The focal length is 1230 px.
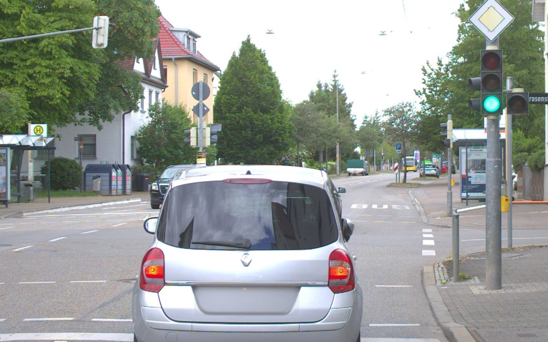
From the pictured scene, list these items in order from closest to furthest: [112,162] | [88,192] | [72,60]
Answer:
1. [72,60]
2. [88,192]
3. [112,162]

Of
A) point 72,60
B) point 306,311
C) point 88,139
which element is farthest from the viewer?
point 88,139

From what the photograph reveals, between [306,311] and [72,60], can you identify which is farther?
[72,60]

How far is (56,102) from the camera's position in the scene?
5758 cm

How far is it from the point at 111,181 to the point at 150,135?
13113mm

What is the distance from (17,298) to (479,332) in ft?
19.9

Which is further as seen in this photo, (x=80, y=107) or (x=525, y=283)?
(x=80, y=107)

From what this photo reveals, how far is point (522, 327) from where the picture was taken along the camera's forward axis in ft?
38.3

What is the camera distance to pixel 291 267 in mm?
8198

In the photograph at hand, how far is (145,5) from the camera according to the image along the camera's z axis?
63.1 meters

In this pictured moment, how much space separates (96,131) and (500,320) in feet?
203

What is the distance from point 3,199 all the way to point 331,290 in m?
40.3

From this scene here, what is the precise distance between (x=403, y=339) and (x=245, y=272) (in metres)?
3.49

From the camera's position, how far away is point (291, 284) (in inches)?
322

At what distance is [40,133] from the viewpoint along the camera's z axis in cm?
5258

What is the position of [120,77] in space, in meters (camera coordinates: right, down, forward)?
(-7.93, -4.80, 63.51)

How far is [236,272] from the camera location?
8.18 metres

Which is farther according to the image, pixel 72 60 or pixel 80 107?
pixel 80 107

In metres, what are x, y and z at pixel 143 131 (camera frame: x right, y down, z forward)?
(-7.95, -2.40, 74.60)

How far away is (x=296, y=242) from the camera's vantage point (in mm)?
8394

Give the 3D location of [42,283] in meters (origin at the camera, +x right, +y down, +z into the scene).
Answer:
(-3.13, 1.52, 16.53)

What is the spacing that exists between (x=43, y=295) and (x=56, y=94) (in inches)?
1609

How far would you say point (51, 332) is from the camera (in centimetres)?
1154
